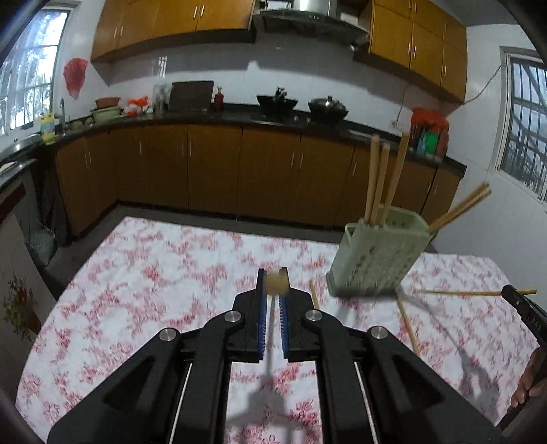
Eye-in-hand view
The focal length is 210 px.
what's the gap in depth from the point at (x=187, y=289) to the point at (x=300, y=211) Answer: 128 centimeters
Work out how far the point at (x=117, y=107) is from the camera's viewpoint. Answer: 143 centimeters
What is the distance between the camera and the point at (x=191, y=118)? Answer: 122 centimeters
